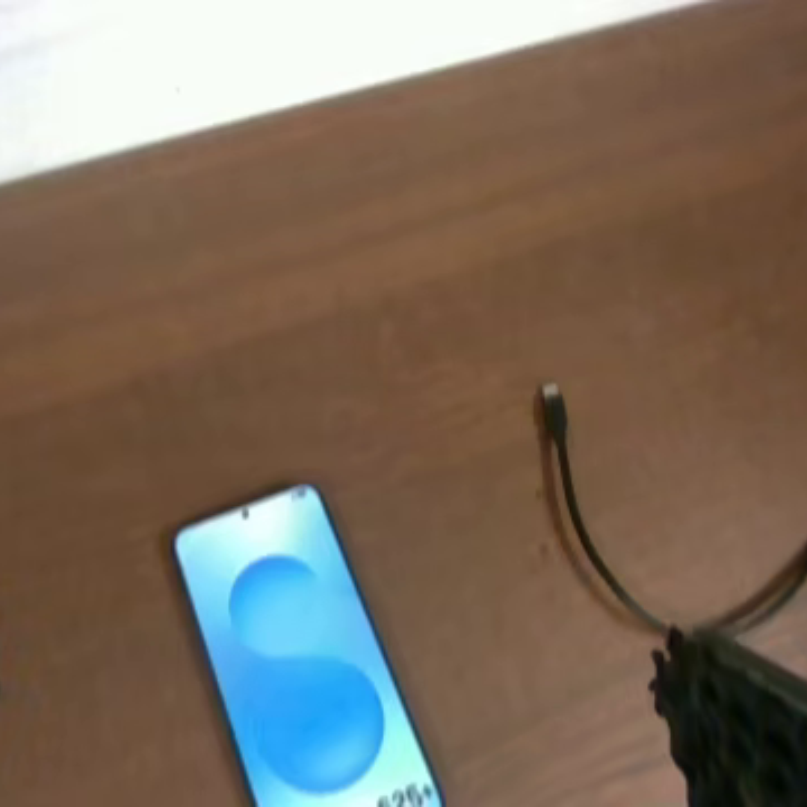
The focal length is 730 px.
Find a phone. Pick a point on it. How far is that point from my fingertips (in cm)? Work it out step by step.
Where the fingertips would meet: at (333, 662), depth ~ 9.5 cm
Phone: at (321, 725), depth ~ 31.8 cm
Ahead = object depth - fingertip depth = 31.8 - 9.5 = 22.3 cm
Right of the fingertips ~ -0.7 cm
Down from the fingertips ~ 10.7 cm
Distance = sqrt(ahead**2 + right**2 + down**2) = sqrt(22.3**2 + (-0.7)**2 + 10.7**2) = 24.7 cm
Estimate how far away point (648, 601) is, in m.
0.352
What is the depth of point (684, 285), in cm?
42.8
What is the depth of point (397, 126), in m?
0.466
